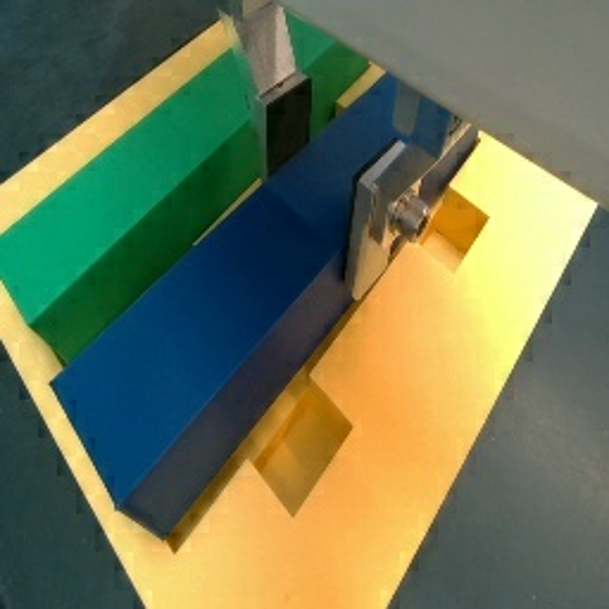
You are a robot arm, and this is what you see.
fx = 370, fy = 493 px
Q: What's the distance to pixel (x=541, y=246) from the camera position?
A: 0.167m
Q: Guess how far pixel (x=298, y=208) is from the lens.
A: 0.133m
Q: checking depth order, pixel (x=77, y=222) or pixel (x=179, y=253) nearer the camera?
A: pixel (x=77, y=222)
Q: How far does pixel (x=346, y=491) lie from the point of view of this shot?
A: 0.129m
